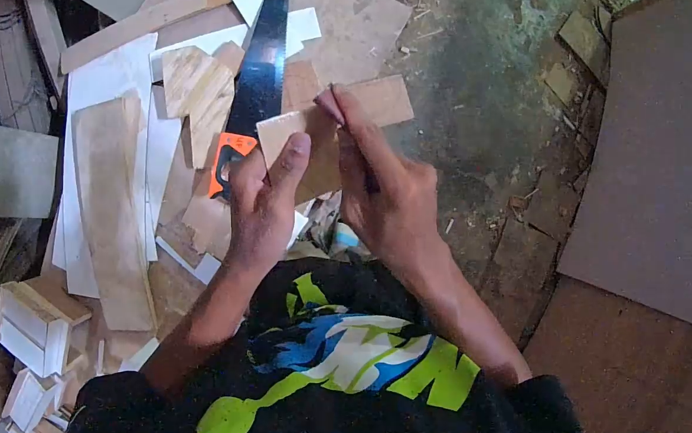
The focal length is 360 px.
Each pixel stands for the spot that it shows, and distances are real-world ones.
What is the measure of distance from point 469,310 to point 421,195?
5.53 inches

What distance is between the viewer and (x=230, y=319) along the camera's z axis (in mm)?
321

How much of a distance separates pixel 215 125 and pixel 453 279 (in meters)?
0.50

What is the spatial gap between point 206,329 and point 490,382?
27.7 cm

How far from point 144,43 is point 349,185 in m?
0.62

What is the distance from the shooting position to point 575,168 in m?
1.39

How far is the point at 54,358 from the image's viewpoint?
1.732 ft

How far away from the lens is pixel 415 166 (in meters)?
0.25

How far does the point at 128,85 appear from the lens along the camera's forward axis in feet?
1.98

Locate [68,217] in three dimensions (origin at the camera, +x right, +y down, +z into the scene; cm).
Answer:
(-58.6, 0.9, 60.9)

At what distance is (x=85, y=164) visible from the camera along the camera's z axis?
569mm

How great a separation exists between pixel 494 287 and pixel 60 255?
4.925 ft

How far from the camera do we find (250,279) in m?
0.30

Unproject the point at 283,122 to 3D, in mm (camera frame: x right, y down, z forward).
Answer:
(-46, -70, 261)

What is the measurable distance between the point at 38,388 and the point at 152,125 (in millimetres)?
611

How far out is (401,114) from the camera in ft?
2.07

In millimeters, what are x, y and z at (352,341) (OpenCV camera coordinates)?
(8, 121, 337)

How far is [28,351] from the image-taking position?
1.624 feet
